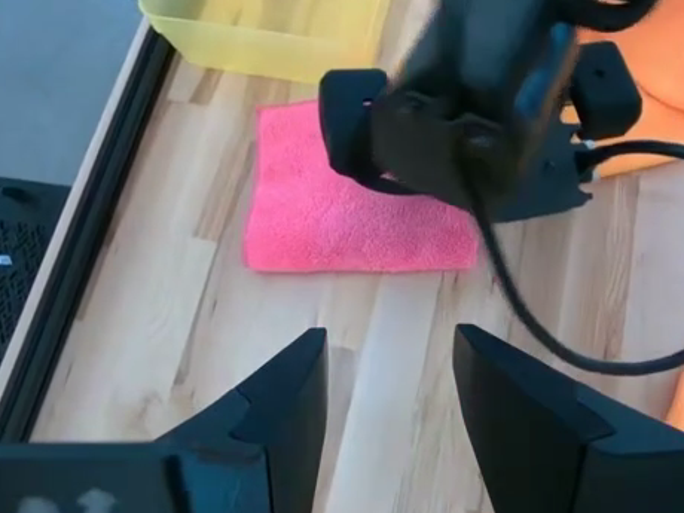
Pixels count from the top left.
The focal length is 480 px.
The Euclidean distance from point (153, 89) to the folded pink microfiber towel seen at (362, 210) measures 217 millimetres.
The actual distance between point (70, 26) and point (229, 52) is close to 1519 millimetres.
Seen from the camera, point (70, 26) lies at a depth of 1558 millimetres.
